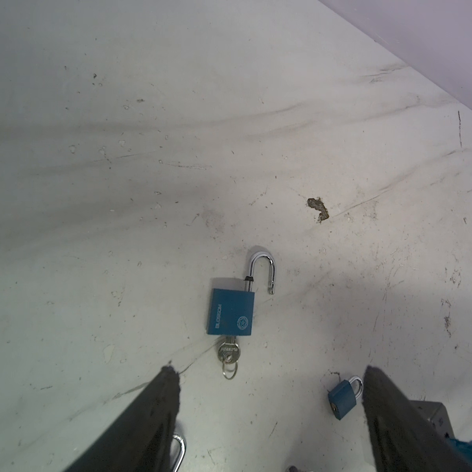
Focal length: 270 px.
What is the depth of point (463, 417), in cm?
35.8
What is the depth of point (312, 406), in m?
0.257
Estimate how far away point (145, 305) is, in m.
0.206
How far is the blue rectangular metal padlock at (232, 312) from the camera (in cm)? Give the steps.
Physical size ~ 3.6 cm
Endpoints: (210, 311), (252, 314)
Size in pixels = sqrt((252 - 210)**2 + (314 - 311)**2) = 42 px
Distance from the camera = focal length * physical size / size in pixels = 270 * 3.6 / 42 = 23.1 cm
